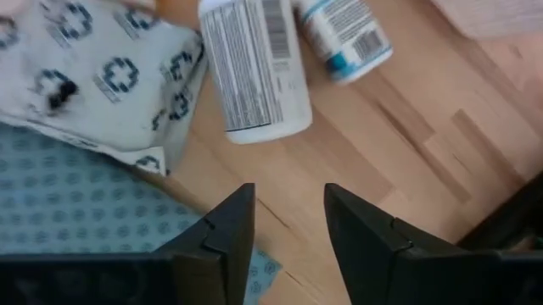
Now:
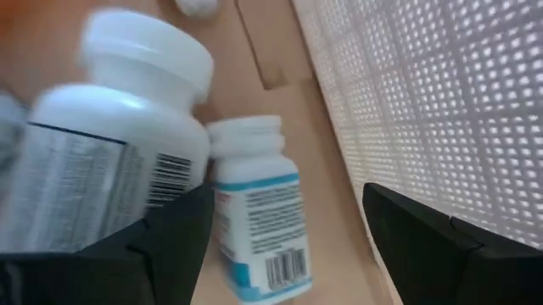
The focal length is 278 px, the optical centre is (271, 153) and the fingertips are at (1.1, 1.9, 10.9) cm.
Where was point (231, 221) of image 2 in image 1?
[320, 32]
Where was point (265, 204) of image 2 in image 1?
[336, 10]
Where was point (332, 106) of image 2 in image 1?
out of view
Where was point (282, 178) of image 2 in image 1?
out of view
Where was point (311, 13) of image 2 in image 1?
out of view
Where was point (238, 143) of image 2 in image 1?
out of view
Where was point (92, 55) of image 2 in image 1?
out of view
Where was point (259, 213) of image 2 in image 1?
[335, 18]
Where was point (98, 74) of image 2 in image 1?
out of view
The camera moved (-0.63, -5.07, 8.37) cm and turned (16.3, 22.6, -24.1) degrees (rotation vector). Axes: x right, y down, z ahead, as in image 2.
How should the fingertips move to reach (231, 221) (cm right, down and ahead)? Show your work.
Match in image 1: (320, 32)
Lens distortion: small
With the camera's turn undone = (320, 32) rotated by (-16.3, -22.6, 24.1) degrees = (238, 123)
Parallax in y = 123 - 221 = -98 px
Pixels from centre = 123 - 153 = -30 px
Depth = (focal length * move down - pixels from centre * move ahead) / parallax = (278 * (-5.07) - (-30) * 8.37) / (-98) = (-1409.46 - (-251.1)) / (-98) = -1158.36 / (-98) = 11.8 cm
Right of the camera = (x - centre x) * depth / focal length = (231 - 271) * 11.8 / 278 = -1.7 cm
Down from the camera = (y - centre y) * depth / focal length = (221 - 153) * 11.8 / 278 = 2.9 cm
From the fingertips = (right, down, depth) - fingertips = (-1.7, 2.9, 11.8) - (1.1, 1.9, 10.9) = (-2.8, 1.0, 0.9) cm
If I closed now, would that point be between the fingertips? maybe
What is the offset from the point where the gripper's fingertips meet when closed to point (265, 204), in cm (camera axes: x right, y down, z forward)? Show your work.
Match in image 1: (336, 10)
Lens distortion: small
With the camera's turn undone = (336, 10) rotated by (-16.3, -22.6, 24.1) degrees = (257, 114)
Parallax in y = 114 - 204 = -90 px
Pixels from centre = 114 - 153 = -39 px
Depth = (focal length * move down - pixels from centre * move ahead) / parallax = (278 * (-5.07) - (-39) * 8.37) / (-90) = (-1409.46 - (-326.43)) / (-90) = -1083.03 / (-90) = 12.0 cm
Right of the camera = (x - centre x) * depth / focal length = (265 - 271) * 12.0 / 278 = -0.3 cm
Down from the camera = (y - centre y) * depth / focal length = (204 - 153) * 12.0 / 278 = 2.2 cm
From the fingertips = (right, down, depth) - fingertips = (-0.3, 2.2, 12.0) - (1.1, 1.9, 10.9) = (-1.4, 0.3, 1.1) cm
If I closed now, would that point be between the fingertips? maybe
